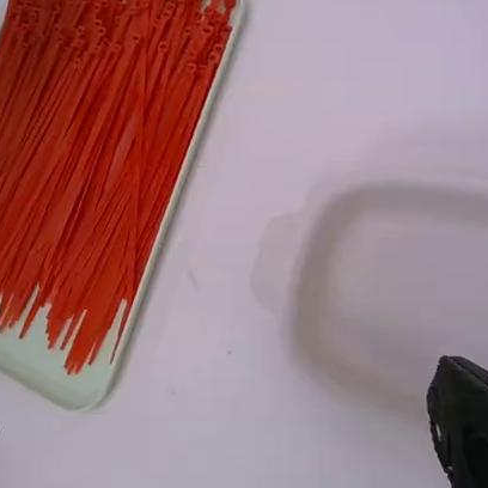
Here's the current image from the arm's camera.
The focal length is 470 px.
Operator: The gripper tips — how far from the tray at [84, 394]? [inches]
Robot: 12.1
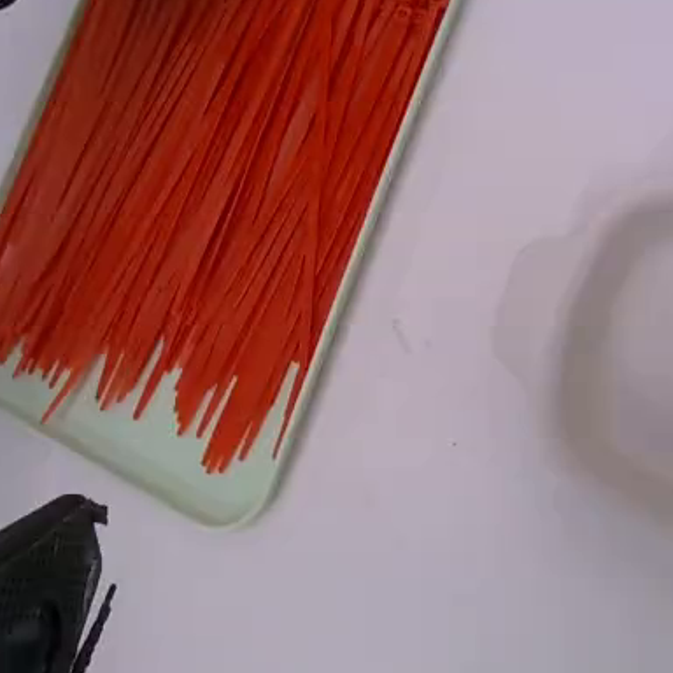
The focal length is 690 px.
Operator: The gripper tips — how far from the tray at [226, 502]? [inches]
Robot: 11.6
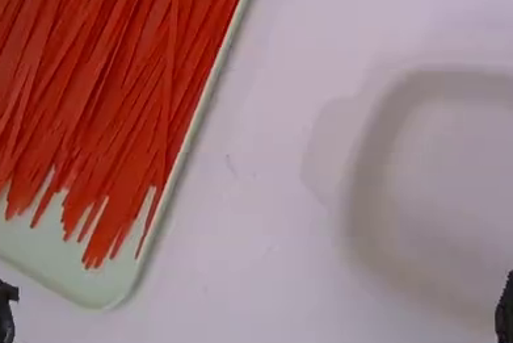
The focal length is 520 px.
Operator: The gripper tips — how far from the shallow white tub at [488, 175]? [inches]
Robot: 9.6
